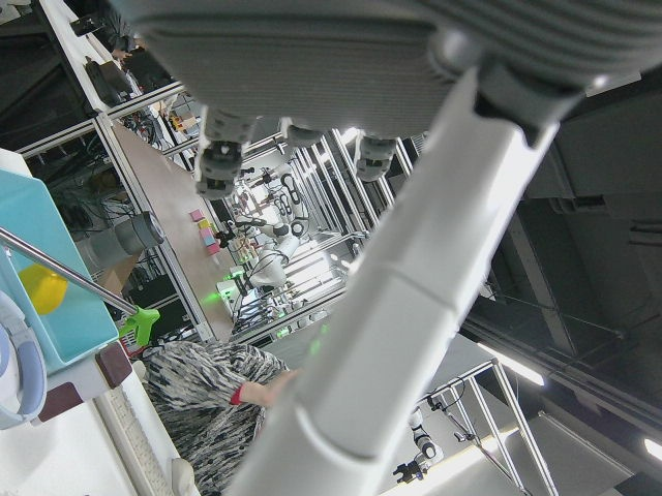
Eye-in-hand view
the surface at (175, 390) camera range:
49.8 in
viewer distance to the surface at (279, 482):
3.5 in
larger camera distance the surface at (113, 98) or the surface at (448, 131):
the surface at (113, 98)
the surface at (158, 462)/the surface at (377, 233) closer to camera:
the surface at (377, 233)
